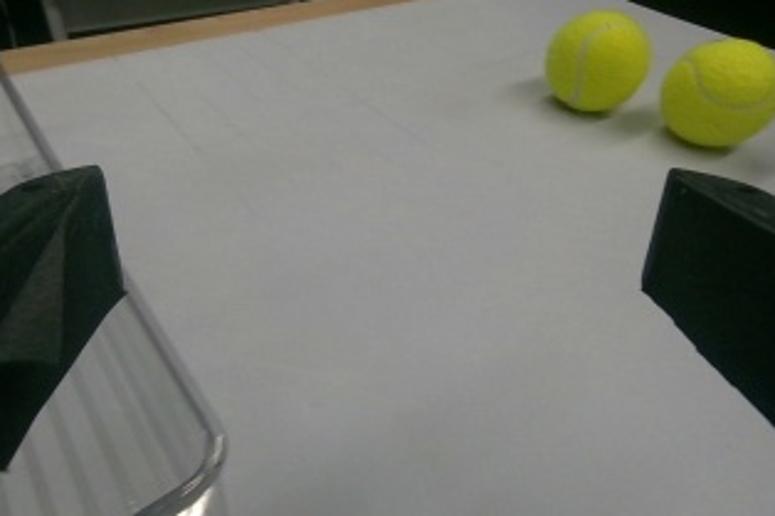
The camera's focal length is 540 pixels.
the fuzzy yellow tennis ball located at [598, 53] grip opening (cm) = 6.2
camera range to the fuzzy yellow tennis ball located at [598, 53] (cm) = 33.4
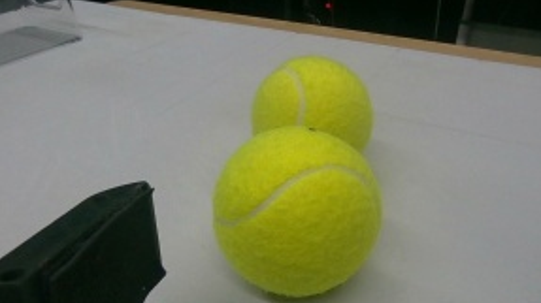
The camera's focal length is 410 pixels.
the yellow tennis ball located at [298, 209] grip opening (cm) = 5.9
camera range to the yellow tennis ball located at [298, 209] (cm) = 13.3
